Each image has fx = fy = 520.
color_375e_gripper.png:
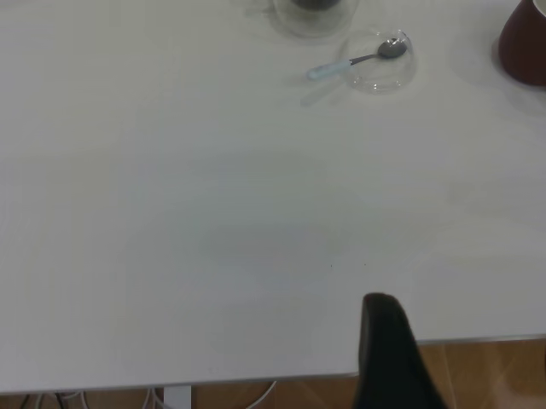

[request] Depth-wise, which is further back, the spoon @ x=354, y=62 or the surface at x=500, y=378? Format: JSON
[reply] {"result": "surface at x=500, y=378"}
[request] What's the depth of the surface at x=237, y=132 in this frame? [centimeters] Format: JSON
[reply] {"result_cm": 54.7}
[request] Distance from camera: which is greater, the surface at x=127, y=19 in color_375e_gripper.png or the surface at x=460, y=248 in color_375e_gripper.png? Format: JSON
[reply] {"result": "surface at x=127, y=19 in color_375e_gripper.png"}
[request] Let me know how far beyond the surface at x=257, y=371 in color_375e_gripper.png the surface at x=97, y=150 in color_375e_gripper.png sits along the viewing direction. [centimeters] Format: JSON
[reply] {"result_cm": 8.9}
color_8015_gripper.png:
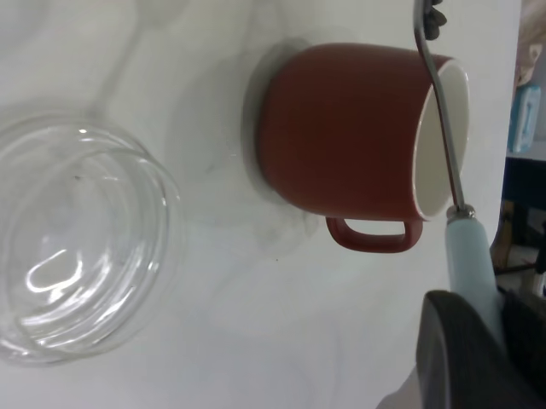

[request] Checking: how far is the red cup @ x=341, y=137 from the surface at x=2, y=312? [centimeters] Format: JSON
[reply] {"result_cm": 15.3}
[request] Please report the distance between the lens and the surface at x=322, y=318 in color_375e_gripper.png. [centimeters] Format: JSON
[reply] {"result_cm": 46.5}
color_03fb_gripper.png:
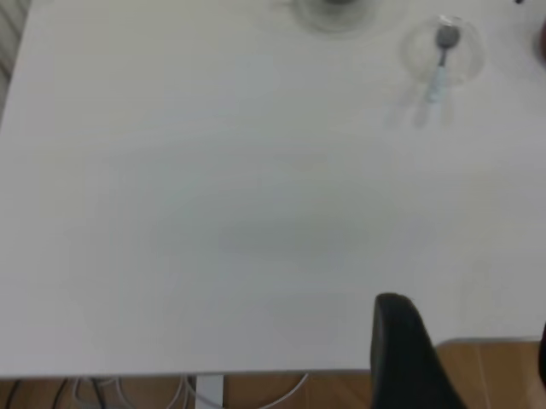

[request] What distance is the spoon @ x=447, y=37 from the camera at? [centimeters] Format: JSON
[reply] {"result_cm": 58.6}
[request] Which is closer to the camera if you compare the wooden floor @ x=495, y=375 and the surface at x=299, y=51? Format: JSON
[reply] {"result": "surface at x=299, y=51"}
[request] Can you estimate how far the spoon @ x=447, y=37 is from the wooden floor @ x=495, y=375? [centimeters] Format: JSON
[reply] {"result_cm": 92.5}
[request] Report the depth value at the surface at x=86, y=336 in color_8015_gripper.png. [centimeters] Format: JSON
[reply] {"result_cm": 21.5}
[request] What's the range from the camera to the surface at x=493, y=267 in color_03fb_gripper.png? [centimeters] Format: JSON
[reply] {"result_cm": 47.8}
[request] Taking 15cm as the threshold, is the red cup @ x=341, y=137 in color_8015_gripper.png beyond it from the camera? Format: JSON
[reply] {"result": true}
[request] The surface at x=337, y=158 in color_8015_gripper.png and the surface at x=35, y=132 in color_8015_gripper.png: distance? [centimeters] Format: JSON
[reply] {"result_cm": 12.7}
